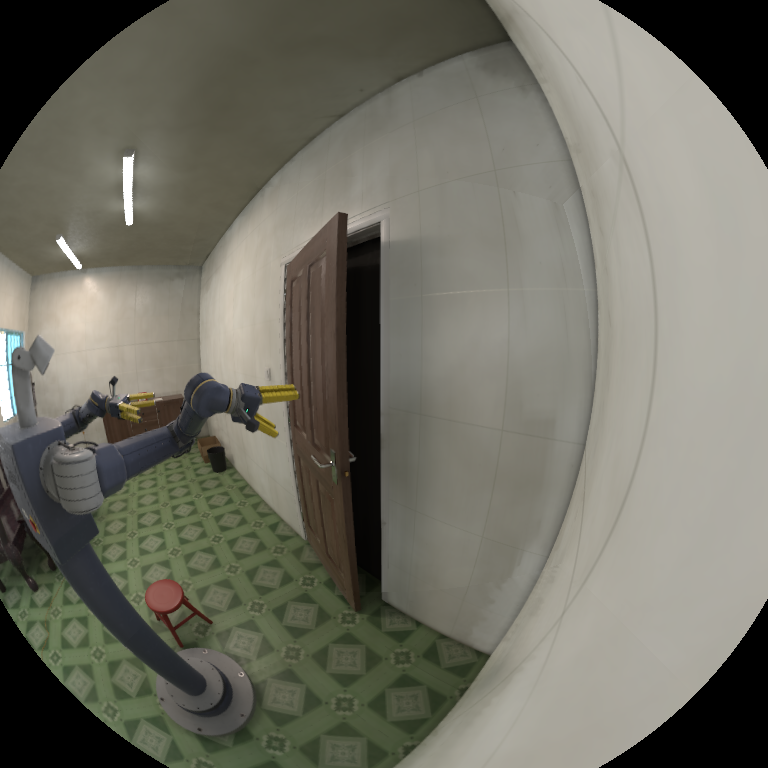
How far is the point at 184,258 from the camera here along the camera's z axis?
2.870m

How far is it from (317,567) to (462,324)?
5.819 ft

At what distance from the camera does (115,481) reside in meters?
0.327

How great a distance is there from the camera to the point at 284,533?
1.827 metres

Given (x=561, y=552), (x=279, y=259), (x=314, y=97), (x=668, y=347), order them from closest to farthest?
1. (x=668, y=347)
2. (x=561, y=552)
3. (x=314, y=97)
4. (x=279, y=259)

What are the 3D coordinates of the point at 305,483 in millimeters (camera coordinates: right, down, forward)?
(-483, 613, 1506)

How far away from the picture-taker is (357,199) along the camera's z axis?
3.255 feet

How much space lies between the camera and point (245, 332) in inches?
77.88

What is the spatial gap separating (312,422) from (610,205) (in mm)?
1283

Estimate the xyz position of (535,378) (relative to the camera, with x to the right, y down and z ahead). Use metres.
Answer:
(0.417, -0.015, 0.649)

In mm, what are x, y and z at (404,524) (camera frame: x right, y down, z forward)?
(89, 612, 1042)

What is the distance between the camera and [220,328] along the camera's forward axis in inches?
100.87

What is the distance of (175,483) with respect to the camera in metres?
2.255

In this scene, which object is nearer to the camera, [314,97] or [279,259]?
[314,97]

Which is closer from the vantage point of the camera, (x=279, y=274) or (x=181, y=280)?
(x=279, y=274)

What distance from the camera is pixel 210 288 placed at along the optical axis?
2.902 meters

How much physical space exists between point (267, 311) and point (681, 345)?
1.901 m

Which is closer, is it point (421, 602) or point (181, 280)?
point (421, 602)

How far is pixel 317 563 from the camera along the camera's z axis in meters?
1.538

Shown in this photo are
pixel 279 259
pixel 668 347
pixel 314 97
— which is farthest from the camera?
pixel 279 259

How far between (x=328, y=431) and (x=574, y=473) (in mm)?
885

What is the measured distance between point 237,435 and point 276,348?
1.480m

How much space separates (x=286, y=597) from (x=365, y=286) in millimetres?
1856
